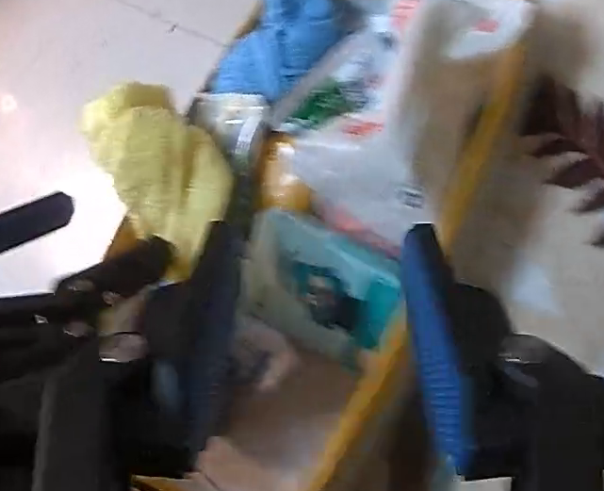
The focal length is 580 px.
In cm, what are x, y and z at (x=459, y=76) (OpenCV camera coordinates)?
(6.8, -7.0, 23.5)

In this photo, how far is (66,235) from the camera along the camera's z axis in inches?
44.05

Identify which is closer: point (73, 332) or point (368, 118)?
point (73, 332)

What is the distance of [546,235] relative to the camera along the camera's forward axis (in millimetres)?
250

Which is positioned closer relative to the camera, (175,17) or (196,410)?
(196,410)

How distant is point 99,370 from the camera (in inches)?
3.15

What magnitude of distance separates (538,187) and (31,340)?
22.3 centimetres

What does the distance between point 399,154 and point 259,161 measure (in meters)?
0.096

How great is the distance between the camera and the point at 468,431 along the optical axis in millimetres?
74

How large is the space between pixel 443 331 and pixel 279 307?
17.7cm

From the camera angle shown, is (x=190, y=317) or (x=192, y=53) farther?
(x=192, y=53)

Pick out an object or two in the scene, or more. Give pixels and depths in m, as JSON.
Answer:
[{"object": "teal packet", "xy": [326, 288], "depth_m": 0.244}, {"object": "yellow garment", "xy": [166, 156], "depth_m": 0.287}]

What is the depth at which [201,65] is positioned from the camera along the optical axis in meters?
1.096

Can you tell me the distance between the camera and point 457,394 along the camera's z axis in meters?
0.079

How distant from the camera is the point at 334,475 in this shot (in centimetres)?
21.7

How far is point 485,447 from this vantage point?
0.072 meters

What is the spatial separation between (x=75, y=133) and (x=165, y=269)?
1128 millimetres

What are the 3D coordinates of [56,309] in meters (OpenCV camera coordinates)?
(-0.083, 0.025, 0.186)
